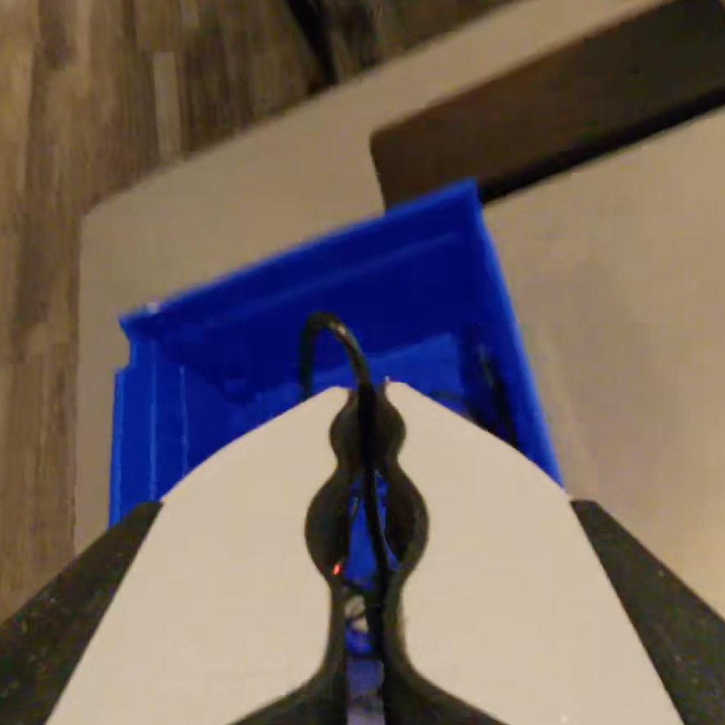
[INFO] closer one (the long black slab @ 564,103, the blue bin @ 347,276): The blue bin
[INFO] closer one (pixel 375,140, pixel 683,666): Pixel 683,666
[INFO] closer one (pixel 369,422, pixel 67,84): Pixel 369,422
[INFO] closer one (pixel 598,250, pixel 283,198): Pixel 598,250
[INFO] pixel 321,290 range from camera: 391 mm
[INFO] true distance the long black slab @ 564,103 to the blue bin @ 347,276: 223 mm
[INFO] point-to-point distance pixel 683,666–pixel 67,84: 2765 mm
